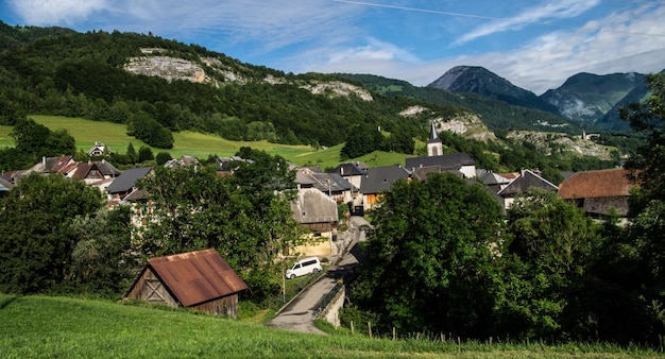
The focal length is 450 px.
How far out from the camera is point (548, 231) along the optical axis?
27719mm

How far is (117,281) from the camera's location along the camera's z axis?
30.0 meters

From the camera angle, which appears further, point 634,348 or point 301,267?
point 301,267

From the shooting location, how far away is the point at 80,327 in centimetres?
1728

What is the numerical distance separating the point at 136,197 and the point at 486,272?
37169 millimetres

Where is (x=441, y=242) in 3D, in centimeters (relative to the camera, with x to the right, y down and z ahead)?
(656, 381, 2717)

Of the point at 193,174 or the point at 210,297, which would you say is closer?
the point at 210,297

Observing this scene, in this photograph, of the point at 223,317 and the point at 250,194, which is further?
the point at 250,194

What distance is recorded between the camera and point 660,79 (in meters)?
14.6

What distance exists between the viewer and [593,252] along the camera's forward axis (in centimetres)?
2597

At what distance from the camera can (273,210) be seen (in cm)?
3059

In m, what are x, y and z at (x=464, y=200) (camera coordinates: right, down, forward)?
(8.59, 1.35, 29.30)

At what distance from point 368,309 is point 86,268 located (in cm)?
1872

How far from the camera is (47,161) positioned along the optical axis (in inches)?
2992

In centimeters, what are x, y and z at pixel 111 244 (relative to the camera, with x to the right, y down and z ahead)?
(-1459, 430, 2972)

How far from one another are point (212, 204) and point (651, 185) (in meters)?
24.6

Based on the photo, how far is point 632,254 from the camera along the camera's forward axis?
72.5ft

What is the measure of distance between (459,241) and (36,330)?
21.2m

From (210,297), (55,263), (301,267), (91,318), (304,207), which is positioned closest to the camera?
(91,318)

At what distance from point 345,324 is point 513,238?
12458mm

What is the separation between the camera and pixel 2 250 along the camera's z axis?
92.1 ft

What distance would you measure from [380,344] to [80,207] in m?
28.3

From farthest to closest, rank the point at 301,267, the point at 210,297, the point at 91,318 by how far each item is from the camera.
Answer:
the point at 301,267
the point at 210,297
the point at 91,318
